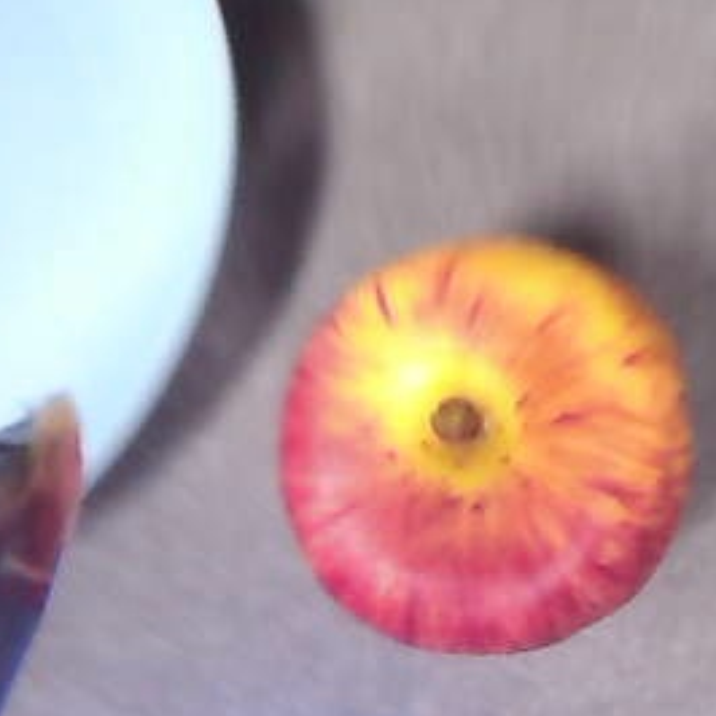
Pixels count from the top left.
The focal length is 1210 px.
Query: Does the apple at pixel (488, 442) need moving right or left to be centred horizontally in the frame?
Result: left
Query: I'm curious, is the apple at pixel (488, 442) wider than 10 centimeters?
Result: no
